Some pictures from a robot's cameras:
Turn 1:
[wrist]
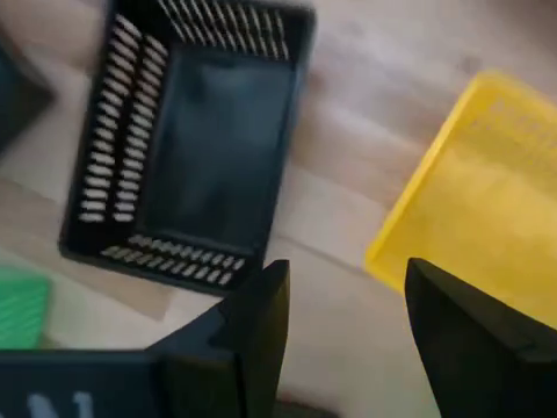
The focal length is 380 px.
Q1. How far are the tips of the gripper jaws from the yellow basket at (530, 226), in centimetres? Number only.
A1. 17.6

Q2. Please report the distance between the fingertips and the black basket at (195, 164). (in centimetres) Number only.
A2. 17.0

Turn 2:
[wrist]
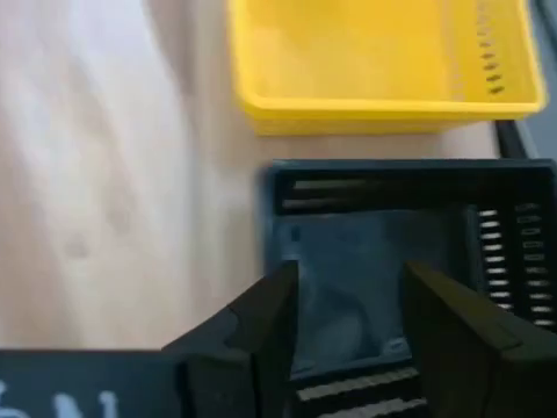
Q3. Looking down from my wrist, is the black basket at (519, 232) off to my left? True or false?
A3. false

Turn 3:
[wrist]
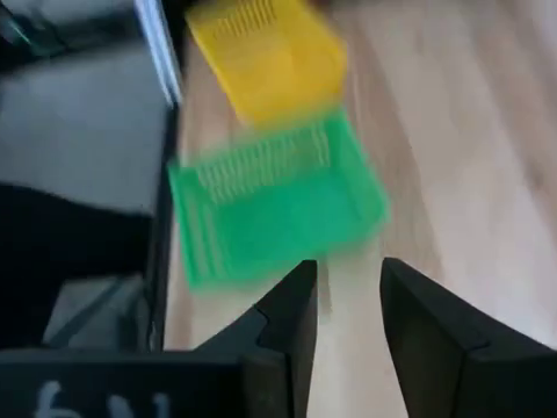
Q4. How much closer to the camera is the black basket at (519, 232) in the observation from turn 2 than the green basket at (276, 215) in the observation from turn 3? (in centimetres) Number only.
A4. 11.8

